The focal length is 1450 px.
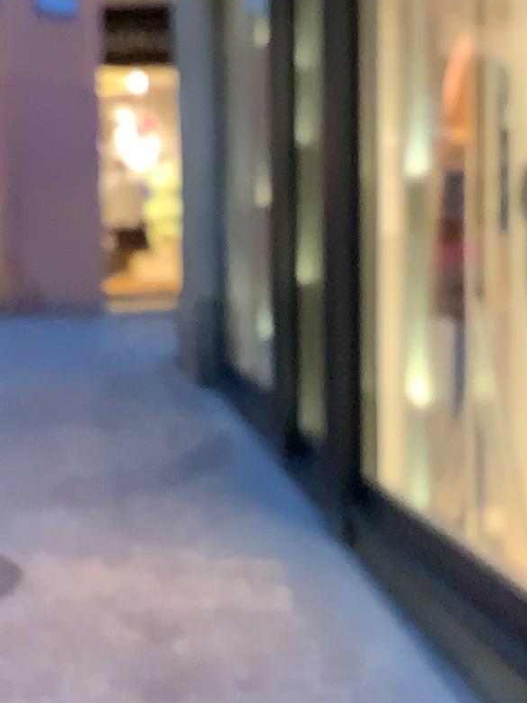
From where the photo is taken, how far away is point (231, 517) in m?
4.86

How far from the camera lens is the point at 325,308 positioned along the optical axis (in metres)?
4.59

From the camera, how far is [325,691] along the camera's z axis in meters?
3.30

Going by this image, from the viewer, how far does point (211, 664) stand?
348cm

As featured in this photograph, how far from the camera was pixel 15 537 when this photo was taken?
4698 mm

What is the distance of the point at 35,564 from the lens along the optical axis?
14.4 ft

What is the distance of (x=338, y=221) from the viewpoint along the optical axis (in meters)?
4.49
